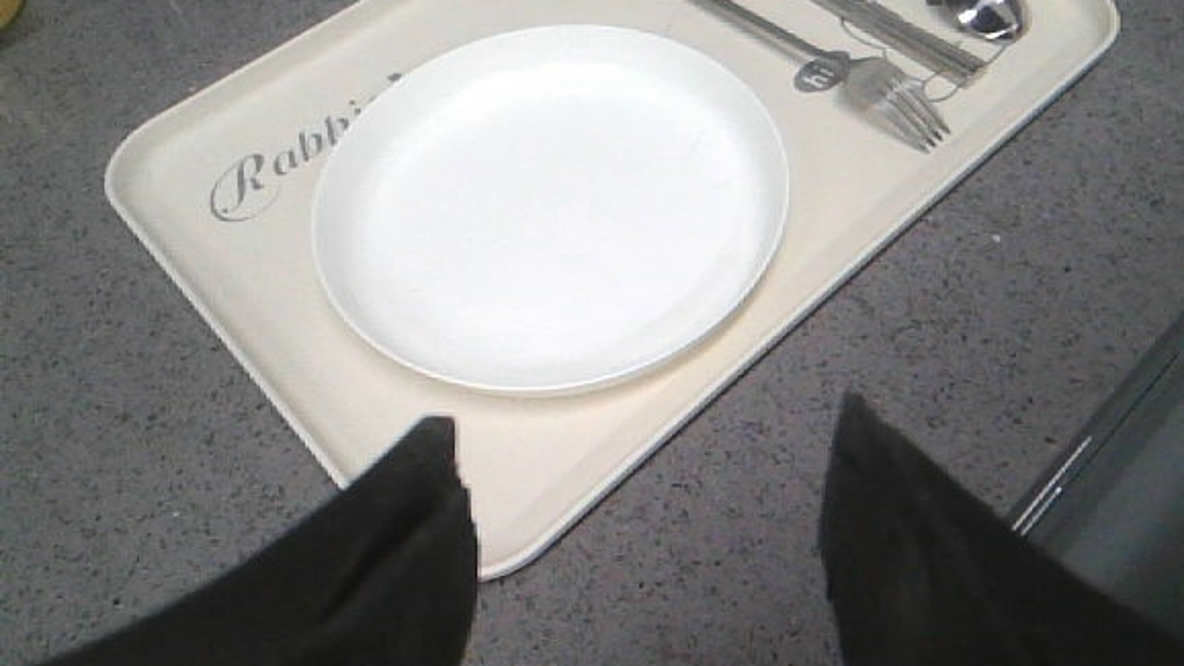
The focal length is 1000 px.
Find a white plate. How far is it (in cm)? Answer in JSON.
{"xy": [554, 205], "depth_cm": 40.2}
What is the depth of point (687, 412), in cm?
33.8
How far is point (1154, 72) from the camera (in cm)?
42.5
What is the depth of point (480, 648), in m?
0.302
